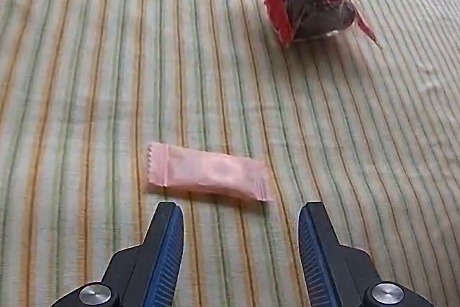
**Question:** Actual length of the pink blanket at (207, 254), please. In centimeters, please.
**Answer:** There isn't a pink blanket in this view.

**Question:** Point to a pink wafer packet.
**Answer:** (208, 173)

